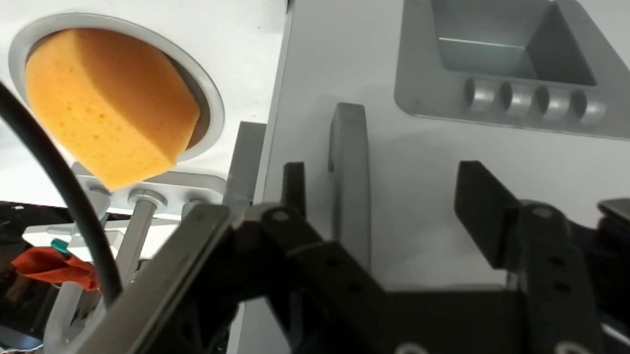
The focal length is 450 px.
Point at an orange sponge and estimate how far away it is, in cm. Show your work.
Pixel: (109, 102)
Endpoints: (45, 38), (176, 158)
Apparent span = √((176 − 45)² + (158 − 38)²) = 178 px
True span ≈ 11.9 cm
Distance = focal length × true span / apparent span = 450 × 11.9 / 178 = 30.1 cm
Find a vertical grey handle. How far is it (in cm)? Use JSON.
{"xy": [353, 184], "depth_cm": 16.2}
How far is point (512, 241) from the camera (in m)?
0.13
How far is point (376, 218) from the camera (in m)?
0.17
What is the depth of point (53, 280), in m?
1.23
